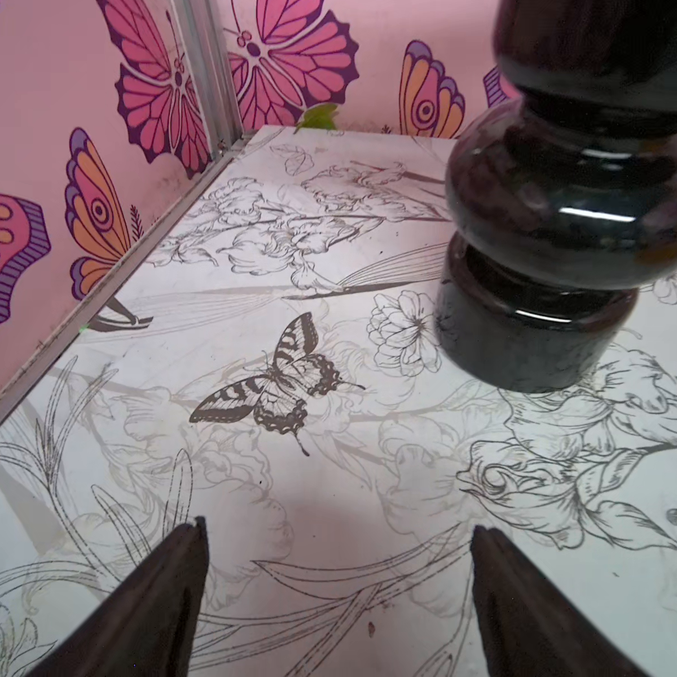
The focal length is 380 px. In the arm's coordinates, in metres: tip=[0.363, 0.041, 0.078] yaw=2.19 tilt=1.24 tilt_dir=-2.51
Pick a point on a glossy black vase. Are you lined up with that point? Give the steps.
Glossy black vase: at (589, 181)
Where the gripper would land if lowered straight down: (346, 607)
Error right in the picture ≈ 0.087 m
Error up in the picture ≈ 0.095 m
Picture right, in the arm's axes = (cos(yaw), sin(yaw)) = (cos(2.19), sin(2.19)) = (-0.580, 0.814)
Picture up, in the arm's axes = (-sin(yaw), cos(yaw)) = (-0.814, -0.580)
Move = error right · picture right + error up · picture up = 0.087 · (-0.580, 0.814) + 0.095 · (-0.814, -0.580) = (-0.128, 0.016) m
New position = tip + move = (0.363, 0.041) + (-0.128, 0.016) = (0.235, 0.057) m
Length of the move = √((-0.128)² + 0.016²) = 0.129 m
Lined up (within 0.02 m)? 0.129 ≥ 0.02, so no
